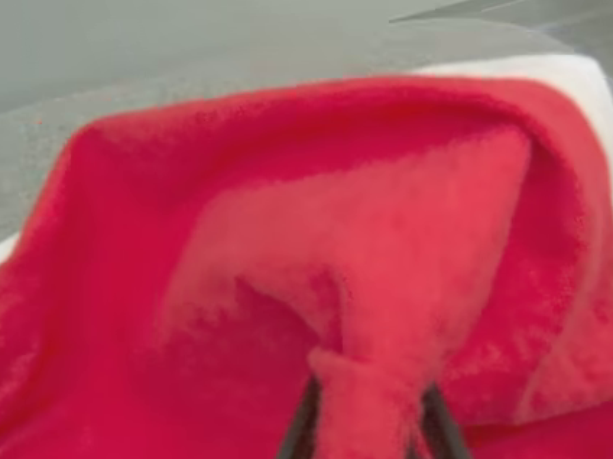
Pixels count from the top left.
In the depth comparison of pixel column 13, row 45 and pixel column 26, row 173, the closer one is pixel column 26, row 173.
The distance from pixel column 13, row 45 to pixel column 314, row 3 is 10.1 in.
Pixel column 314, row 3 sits 26.3 in from the camera.
